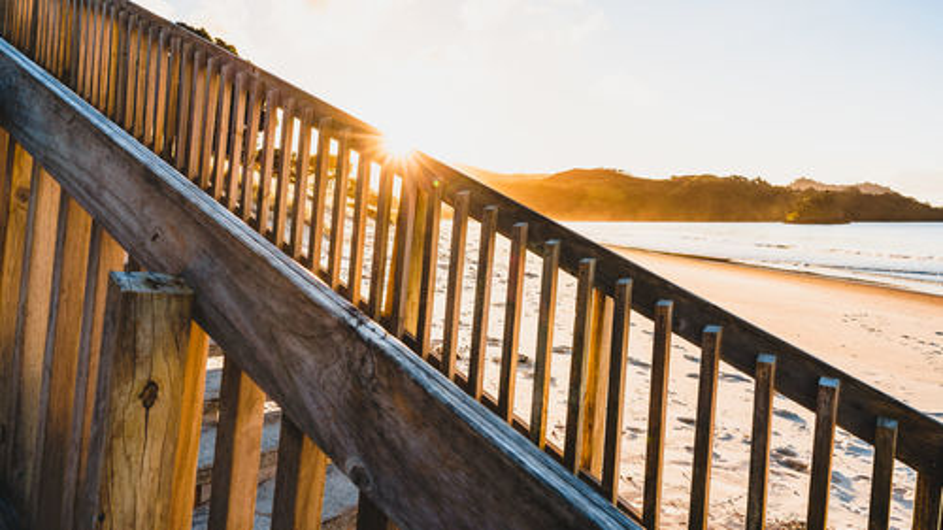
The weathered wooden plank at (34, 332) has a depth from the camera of 1252 millimetres.
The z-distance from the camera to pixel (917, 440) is 811 millimetres.
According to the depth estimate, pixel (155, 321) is 909 millimetres from the camera.
